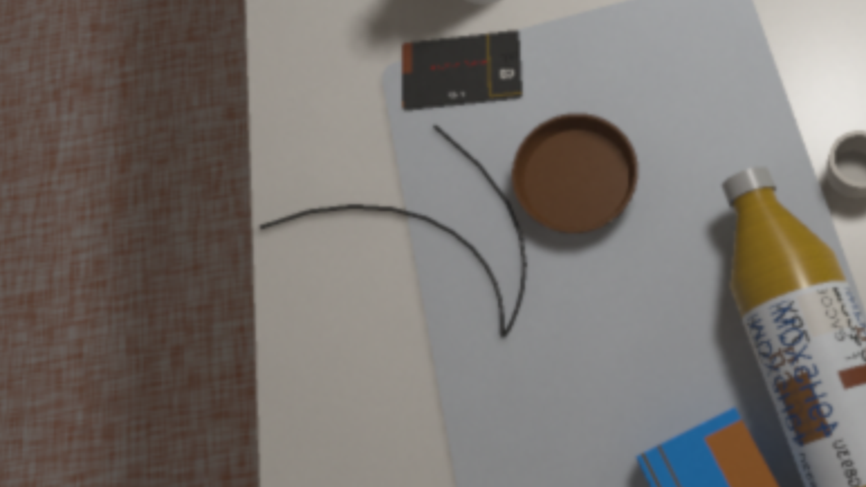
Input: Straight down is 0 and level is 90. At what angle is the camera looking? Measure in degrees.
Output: Approximately 21 degrees
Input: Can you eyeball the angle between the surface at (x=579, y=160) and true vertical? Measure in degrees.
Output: Approximately 90 degrees
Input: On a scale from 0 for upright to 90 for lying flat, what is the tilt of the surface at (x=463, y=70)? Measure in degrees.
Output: Approximately 90 degrees
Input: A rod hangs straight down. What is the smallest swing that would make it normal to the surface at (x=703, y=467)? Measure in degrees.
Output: Approximately 0 degrees
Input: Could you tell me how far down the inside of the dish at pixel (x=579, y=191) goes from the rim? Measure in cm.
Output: Approximately 1.3 cm
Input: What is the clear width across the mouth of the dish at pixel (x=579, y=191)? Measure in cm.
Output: Approximately 7.8 cm
